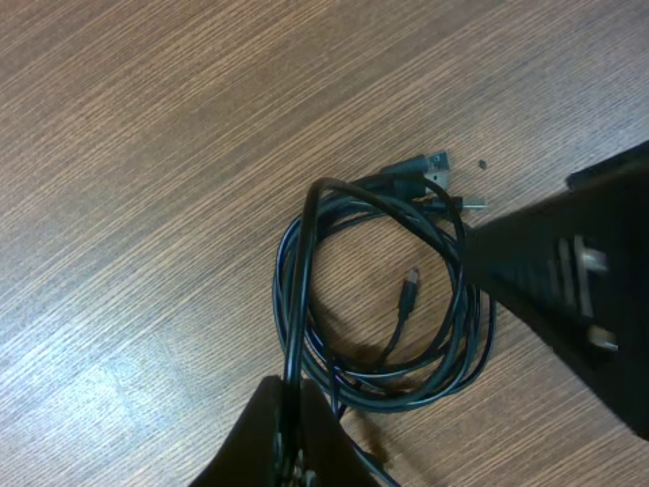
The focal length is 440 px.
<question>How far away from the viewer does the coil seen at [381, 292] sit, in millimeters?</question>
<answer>252 millimeters</answer>
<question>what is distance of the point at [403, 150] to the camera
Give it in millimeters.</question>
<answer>259 millimeters</answer>
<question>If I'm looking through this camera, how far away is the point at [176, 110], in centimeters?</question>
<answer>26.0 centimeters</answer>
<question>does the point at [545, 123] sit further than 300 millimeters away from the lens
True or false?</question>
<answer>false</answer>
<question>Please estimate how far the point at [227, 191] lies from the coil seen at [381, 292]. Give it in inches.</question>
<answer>4.2 inches</answer>
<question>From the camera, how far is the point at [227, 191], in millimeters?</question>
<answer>257 millimeters</answer>
